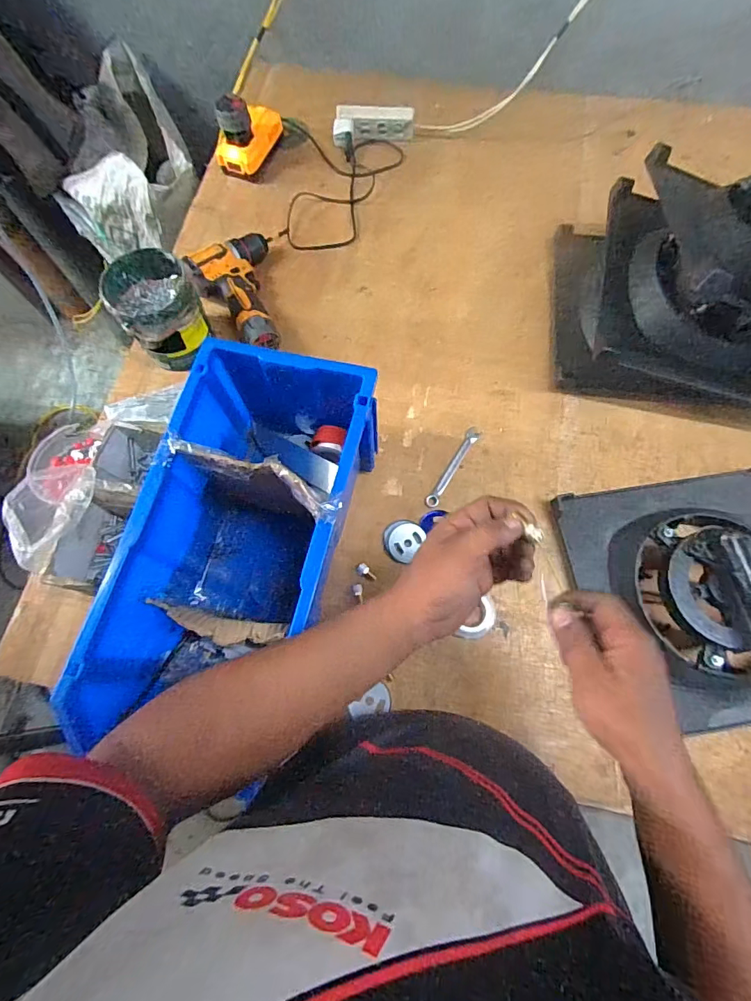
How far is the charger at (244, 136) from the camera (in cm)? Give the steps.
Edge pixels: (238, 96), (238, 178)
Actual size across the line of sight ≈ 14.5 cm
Size in pixels = 178 - 96 = 82 px
Focal length ≈ 460 px
Distance from the camera = focal length · actual size / size in pixels = 460 · 14.5 / 82 = 81.3 cm
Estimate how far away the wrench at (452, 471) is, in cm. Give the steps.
Edge pixels: (476, 430), (428, 508)
Actual size across the line of sight ≈ 12.9 cm
Size in pixels = √((476 - 428)² + (508 - 430)²) = 92 px
Distance from the camera = focal length · actual size / size in pixels = 460 · 12.9 / 92 = 64.5 cm
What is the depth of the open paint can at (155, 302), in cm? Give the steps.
Edge pixels: (115, 259), (201, 346)
Actual size across the line of sight ≈ 17.9 cm
Size in pixels = √((201 - 115)² + (346 - 259)²) = 122 px
Distance from the camera = focal length · actual size / size in pixels = 460 · 17.9 / 122 = 67.5 cm
